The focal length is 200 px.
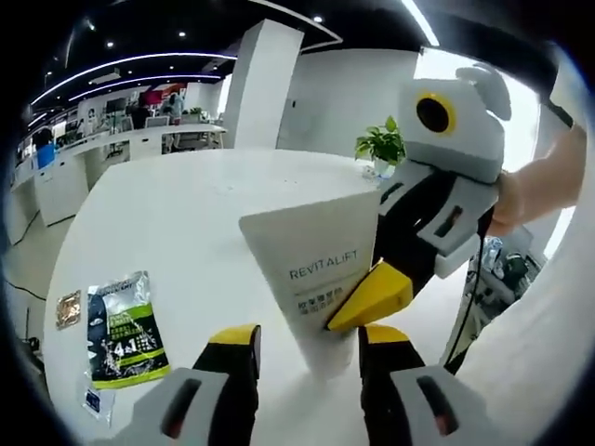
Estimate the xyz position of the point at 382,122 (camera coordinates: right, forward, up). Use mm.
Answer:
(1006, 2144, 1498)

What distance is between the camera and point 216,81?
160.73 inches

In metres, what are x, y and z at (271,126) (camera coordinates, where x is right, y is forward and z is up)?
(-0.510, 2.499, 1.572)

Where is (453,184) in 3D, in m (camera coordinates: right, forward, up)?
(0.098, 0.101, 0.034)

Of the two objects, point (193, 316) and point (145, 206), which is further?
point (145, 206)

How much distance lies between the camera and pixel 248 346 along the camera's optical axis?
0.080 metres

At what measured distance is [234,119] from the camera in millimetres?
2198

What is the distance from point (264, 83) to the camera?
200.6 cm

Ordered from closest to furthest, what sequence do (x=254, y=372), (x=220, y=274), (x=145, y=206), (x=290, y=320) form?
(x=254, y=372) < (x=290, y=320) < (x=220, y=274) < (x=145, y=206)

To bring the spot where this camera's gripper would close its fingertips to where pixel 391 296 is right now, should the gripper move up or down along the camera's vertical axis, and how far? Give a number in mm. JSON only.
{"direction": "up", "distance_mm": 21}

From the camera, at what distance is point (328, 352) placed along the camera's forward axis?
0.390 feet

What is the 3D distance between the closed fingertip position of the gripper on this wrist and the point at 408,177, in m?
0.124

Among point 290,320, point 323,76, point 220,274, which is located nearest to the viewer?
point 290,320

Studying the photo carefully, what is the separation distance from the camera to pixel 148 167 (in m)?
0.539

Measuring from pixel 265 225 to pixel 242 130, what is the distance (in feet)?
9.014

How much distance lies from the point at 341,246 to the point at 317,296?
2.7 centimetres

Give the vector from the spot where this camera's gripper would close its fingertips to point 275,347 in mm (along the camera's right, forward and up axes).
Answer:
(-31, 62, -71)

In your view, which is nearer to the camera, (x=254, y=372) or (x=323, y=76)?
(x=254, y=372)

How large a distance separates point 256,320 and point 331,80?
11.268 ft

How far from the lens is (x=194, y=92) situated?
154.23 inches

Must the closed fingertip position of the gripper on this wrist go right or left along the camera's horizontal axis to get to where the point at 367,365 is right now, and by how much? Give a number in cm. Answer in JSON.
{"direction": "right", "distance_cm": 2.9}

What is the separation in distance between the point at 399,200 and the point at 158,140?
90.74 inches

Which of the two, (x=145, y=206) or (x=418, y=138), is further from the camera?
(x=145, y=206)

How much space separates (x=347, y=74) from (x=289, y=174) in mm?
2763

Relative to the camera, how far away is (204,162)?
66.7 cm

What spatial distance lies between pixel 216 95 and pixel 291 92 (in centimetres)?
324.8

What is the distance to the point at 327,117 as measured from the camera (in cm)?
268.7
